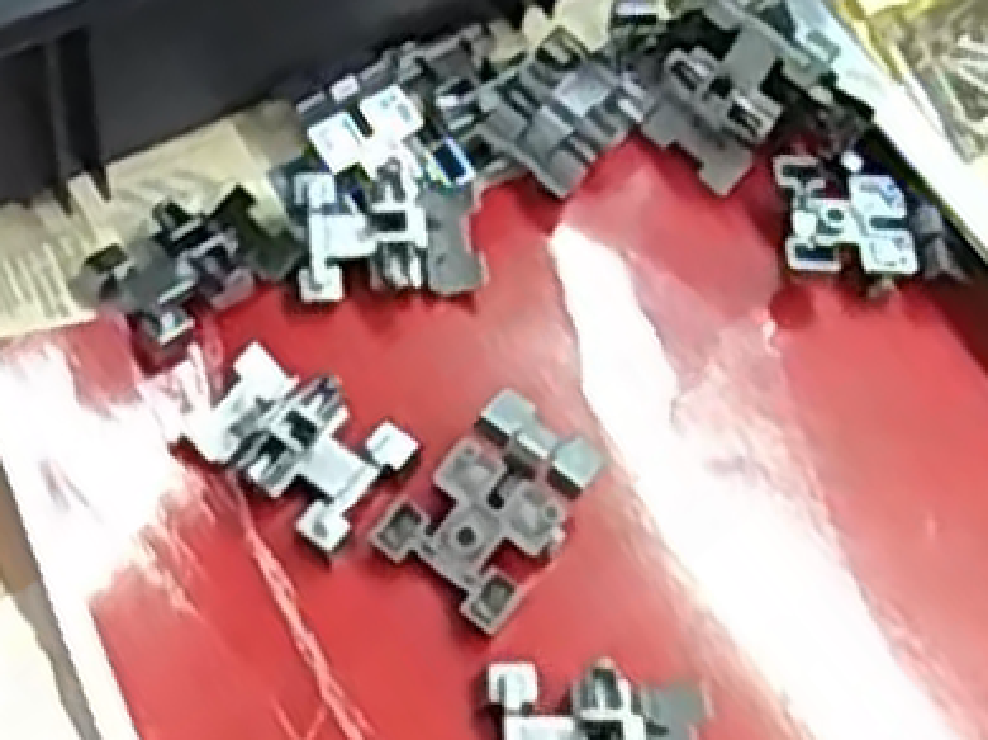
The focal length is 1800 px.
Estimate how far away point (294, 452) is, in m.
0.39
